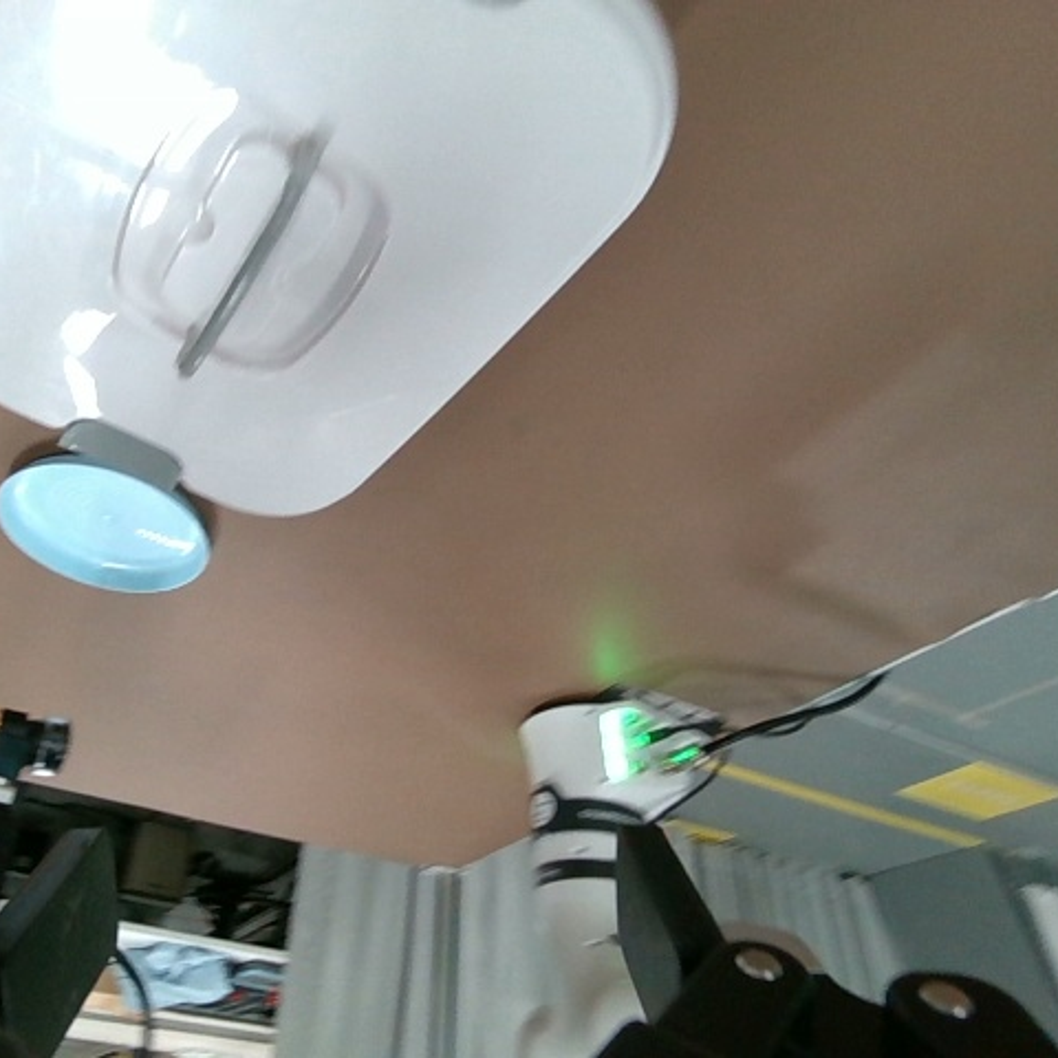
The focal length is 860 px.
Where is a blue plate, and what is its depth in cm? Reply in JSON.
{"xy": [102, 523], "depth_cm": 78.5}
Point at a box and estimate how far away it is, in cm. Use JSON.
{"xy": [307, 243], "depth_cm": 36.2}
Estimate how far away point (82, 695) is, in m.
1.09
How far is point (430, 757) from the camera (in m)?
1.16
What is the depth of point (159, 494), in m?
0.74
